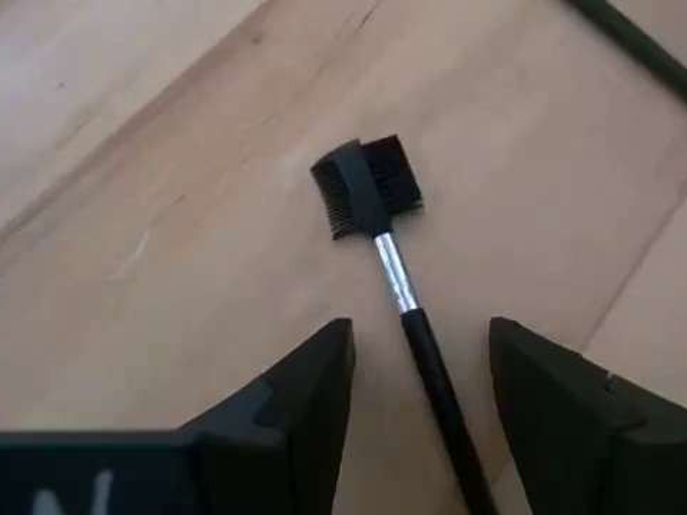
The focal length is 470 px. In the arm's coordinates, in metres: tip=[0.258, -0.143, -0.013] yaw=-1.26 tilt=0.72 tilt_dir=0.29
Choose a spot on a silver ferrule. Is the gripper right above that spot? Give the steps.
Silver ferrule: at (394, 265)
Spot straight below the gripper: (423, 342)
Error right in the picture ≈ -0.007 m
Error up in the picture ≈ 0.018 m
Picture right, in the arm's axes = (cos(yaw), sin(yaw)) = (cos(-1.26), sin(-1.26)) = (0.306, -0.952)
Picture up, in the arm's axes = (-sin(yaw), cos(yaw)) = (0.952, 0.306)
Move = error right × picture right + error up × picture up = -0.007 × (0.306, -0.952) + 0.018 × (0.952, 0.306) = (0.015, 0.012) m
Goal = tip + move = (0.258, -0.143) + (0.015, 0.012) = (0.273, -0.131) m
Length of the move = √(0.015² + 0.012²) = 0.019 m
Lined up (within 0.02 m)? 0.019 < 0.02, so yes
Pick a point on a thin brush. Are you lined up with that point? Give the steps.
Thin brush: at (365, 176)
Spot straight below the gripper: (423, 342)
Error right in the picture ≈ -0.014 m
Error up in the picture ≈ 0.039 m
Picture right, in the arm's axes = (cos(yaw), sin(yaw)) = (cos(-1.26), sin(-1.26)) = (0.306, -0.952)
Picture up, in the arm's axes = (-sin(yaw), cos(yaw)) = (0.952, 0.306)
Move = error right × picture right + error up × picture up = -0.014 × (0.306, -0.952) + 0.039 × (0.952, 0.306) = (0.033, 0.025) m
Goal = tip + move = (0.258, -0.143) + (0.033, 0.025) = (0.291, -0.118) m
Length of the move = √(0.033² + 0.025²) = 0.041 m
Lined up (within 0.02 m)? 0.041 ≥ 0.02, so no
